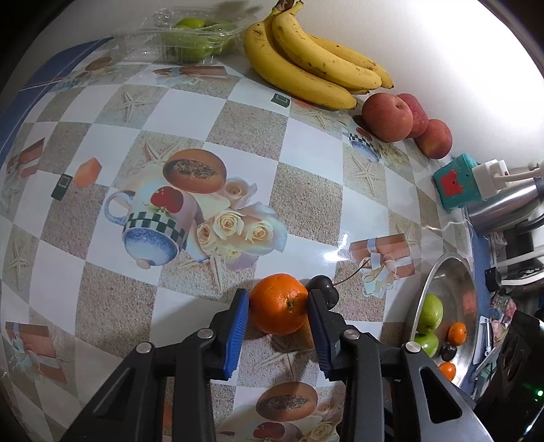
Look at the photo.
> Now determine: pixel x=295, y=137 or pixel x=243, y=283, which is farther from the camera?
pixel x=295, y=137
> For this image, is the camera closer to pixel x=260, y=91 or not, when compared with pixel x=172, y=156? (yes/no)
no
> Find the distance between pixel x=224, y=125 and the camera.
~16.9 cm
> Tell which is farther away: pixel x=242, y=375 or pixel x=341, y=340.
pixel x=242, y=375
